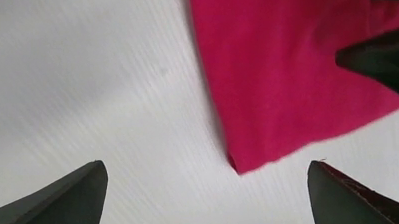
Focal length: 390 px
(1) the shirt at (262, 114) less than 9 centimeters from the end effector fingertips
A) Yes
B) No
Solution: B
